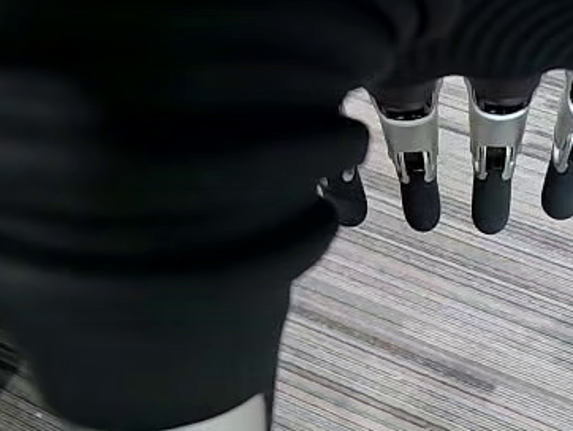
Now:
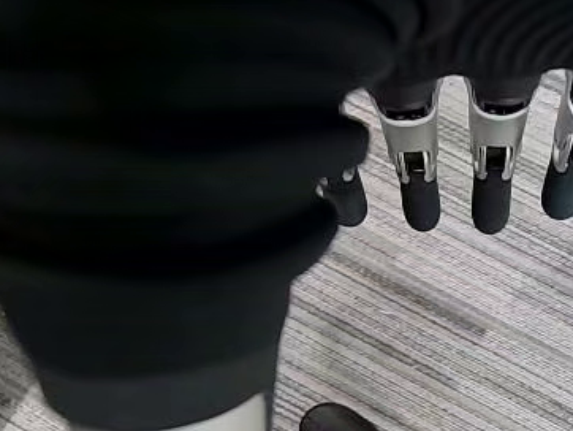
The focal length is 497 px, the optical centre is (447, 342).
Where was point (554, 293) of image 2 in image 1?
[559, 344]
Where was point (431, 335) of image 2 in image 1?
[442, 395]
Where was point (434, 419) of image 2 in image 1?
out of view
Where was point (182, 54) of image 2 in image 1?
on the gripper
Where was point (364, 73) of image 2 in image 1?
on the gripper
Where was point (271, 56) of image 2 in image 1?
on the gripper
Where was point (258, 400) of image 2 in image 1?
on the gripper
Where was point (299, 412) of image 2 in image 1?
out of view
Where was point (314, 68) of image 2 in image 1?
on the gripper
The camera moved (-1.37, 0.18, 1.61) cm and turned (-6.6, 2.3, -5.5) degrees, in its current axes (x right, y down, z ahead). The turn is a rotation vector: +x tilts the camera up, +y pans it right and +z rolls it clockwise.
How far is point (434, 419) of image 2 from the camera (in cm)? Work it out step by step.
Same point in image 1: out of view, so can't triangulate
Depth by eye ≈ 53.3 cm
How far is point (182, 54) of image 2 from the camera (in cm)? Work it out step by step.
Same point in image 1: it moves with the camera, so can't triangulate
Depth by eye ≈ 4.9 cm
